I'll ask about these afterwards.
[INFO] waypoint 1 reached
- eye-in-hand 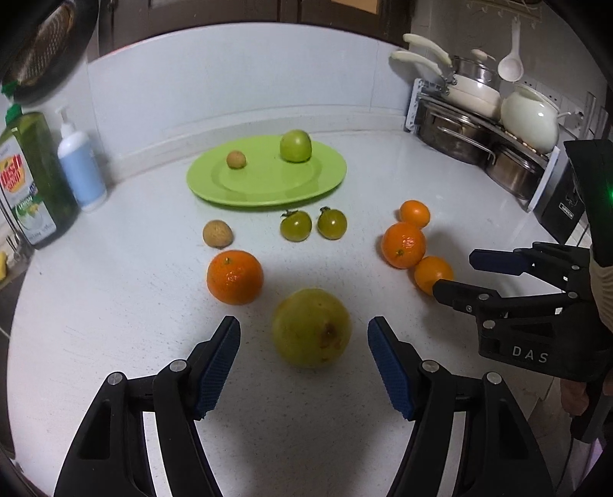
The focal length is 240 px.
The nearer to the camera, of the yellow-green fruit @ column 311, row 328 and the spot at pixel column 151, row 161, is the yellow-green fruit @ column 311, row 328.
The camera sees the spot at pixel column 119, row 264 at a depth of 7.6 inches.
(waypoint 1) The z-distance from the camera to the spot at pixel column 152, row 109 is 11.0 inches.
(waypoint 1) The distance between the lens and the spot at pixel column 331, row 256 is 8.4 inches.
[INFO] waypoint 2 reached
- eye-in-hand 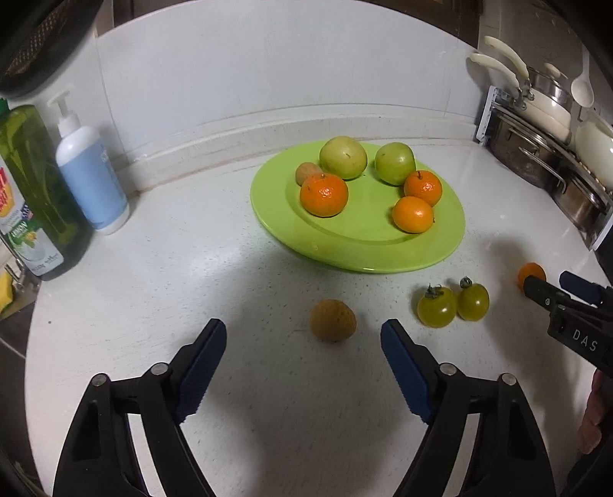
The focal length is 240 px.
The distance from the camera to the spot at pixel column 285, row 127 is 11.4 inches.
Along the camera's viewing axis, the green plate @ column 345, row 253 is 6.7 inches out.
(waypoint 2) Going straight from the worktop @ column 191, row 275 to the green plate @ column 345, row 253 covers 4.9 inches.
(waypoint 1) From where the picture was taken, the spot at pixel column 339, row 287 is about 7.5 inches away.
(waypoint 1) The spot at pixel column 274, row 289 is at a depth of 7.3 inches.
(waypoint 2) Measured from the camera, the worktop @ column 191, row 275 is 7.0 inches away.
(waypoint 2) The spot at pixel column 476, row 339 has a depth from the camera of 5.4 inches.
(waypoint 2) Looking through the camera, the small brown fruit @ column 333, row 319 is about 5.2 inches away.
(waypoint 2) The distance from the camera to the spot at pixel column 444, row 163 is 12.4 inches.
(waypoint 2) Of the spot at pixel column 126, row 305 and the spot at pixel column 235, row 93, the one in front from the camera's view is the spot at pixel column 126, row 305.
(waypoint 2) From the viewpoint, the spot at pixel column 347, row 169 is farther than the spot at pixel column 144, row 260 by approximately 1.7 inches.
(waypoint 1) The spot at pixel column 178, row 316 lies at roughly 6.4 inches from the camera.
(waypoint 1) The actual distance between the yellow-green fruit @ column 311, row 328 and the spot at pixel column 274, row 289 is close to 3.0 inches.
